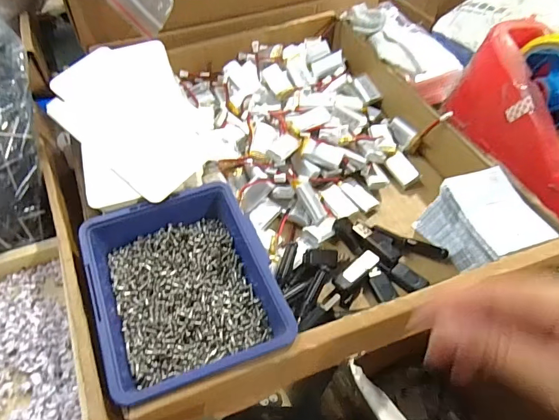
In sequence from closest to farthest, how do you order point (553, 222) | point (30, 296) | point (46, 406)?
point (46, 406) < point (30, 296) < point (553, 222)

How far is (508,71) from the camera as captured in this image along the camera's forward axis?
0.390 metres

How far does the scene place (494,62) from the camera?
402mm

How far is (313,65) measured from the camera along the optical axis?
48.3 centimetres

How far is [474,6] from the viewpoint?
3.715ft

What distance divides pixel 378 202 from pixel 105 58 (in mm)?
294

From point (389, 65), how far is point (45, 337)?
423 mm

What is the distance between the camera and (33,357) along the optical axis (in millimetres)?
265

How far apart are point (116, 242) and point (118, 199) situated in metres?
0.034

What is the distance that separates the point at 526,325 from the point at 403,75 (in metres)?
0.314

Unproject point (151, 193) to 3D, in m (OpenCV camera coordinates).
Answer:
(-0.103, -0.013, 0.301)

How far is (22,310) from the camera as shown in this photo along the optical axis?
0.286 m

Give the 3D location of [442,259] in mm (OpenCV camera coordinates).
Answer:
(138, 44, 362)

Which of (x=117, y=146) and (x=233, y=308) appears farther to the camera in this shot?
(x=117, y=146)

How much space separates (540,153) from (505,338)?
222mm

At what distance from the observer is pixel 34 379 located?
25.6cm

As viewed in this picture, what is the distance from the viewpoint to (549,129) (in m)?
0.362

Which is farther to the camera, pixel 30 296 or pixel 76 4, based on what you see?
pixel 76 4

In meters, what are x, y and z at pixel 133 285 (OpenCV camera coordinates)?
(-0.111, 0.057, 0.282)

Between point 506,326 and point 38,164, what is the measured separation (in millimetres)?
354

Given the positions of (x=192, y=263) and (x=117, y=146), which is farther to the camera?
(x=117, y=146)

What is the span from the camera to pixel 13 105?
302 mm

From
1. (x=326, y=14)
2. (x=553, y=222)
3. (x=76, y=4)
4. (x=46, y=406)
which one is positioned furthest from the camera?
(x=326, y=14)
